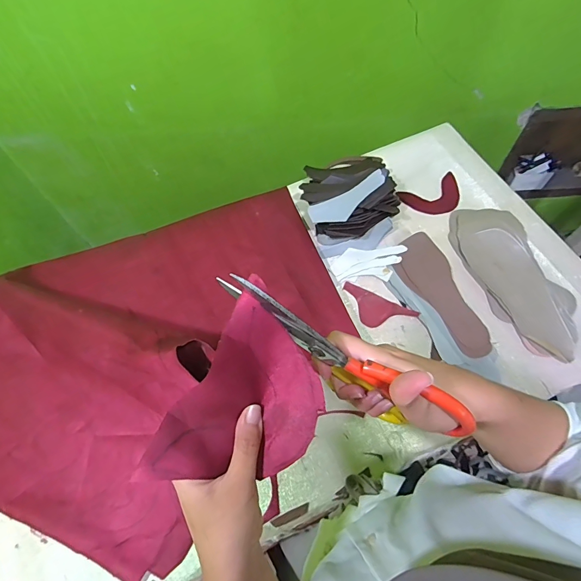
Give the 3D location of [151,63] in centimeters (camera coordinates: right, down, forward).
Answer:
(-34.9, -56.8, 94.1)

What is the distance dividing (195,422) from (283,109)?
0.988 meters

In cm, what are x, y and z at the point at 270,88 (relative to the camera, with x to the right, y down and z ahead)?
(-5.3, -53.8, 100.2)

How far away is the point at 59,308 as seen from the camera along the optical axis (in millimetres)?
592

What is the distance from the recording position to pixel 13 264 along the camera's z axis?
1.216 metres

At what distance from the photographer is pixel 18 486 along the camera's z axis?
57.5 centimetres

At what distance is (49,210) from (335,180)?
1.167m

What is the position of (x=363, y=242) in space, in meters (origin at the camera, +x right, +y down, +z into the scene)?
(0.145, -0.096, 0.747)

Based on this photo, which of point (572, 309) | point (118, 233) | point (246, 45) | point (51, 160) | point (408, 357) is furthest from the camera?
point (118, 233)

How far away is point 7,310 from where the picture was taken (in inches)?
26.67

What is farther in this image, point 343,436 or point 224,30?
point 224,30

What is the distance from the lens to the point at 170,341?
518 mm

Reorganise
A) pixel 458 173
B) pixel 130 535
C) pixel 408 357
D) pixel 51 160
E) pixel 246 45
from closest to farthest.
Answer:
pixel 408 357 → pixel 130 535 → pixel 458 173 → pixel 246 45 → pixel 51 160

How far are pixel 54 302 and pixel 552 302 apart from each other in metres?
0.835

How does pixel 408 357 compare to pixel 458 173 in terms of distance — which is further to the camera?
pixel 458 173

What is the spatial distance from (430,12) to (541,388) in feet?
2.975

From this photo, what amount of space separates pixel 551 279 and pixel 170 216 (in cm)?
126.1

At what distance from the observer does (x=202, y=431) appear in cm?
26.5

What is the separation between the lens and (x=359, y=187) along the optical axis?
27.26 inches

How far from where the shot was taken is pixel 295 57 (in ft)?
3.046

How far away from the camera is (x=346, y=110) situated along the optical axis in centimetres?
104.5

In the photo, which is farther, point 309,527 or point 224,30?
point 224,30

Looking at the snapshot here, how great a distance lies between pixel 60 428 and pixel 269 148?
912mm
